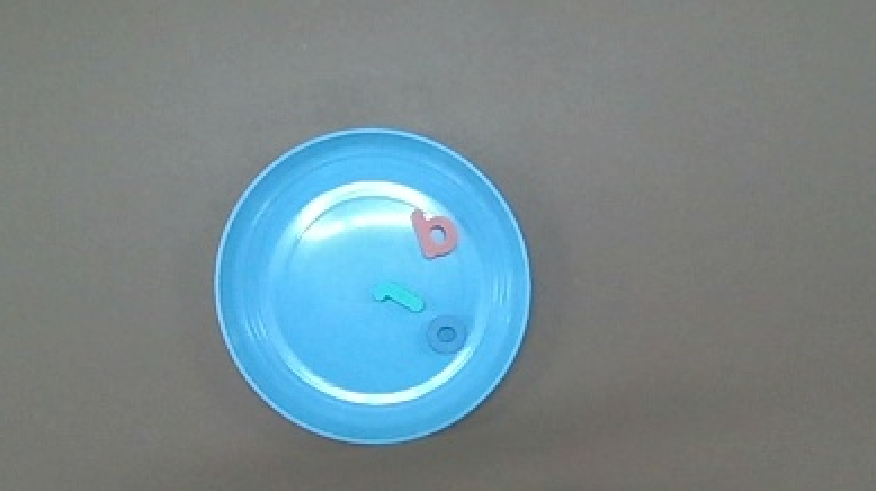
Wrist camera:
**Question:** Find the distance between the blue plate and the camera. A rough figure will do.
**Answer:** approx. 0.57 meters

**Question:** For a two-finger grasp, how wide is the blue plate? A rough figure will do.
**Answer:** approx. 0.20 meters

